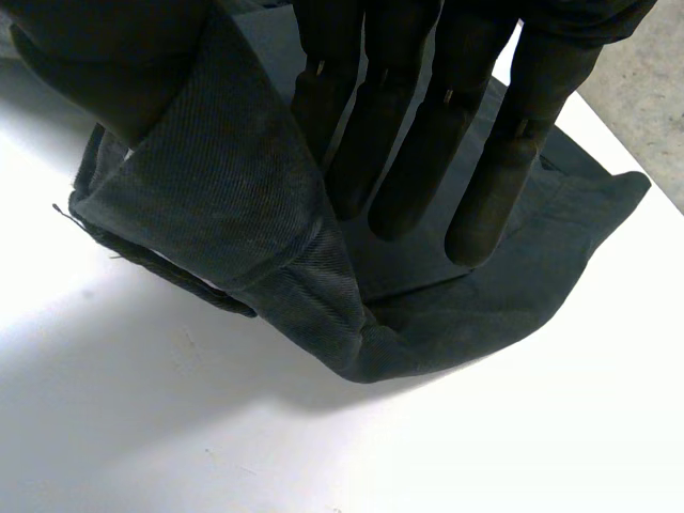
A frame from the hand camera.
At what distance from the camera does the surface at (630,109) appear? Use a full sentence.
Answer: The surface at (630,109) appears at a camera distance of 60.9 cm.
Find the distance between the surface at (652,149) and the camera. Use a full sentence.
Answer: Relative to the camera, the surface at (652,149) sits at a depth of 60.5 cm.
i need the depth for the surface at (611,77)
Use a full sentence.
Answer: The z-distance from the camera to the surface at (611,77) is 61.3 cm.
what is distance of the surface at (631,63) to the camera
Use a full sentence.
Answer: The surface at (631,63) lies at roughly 59.3 cm from the camera.
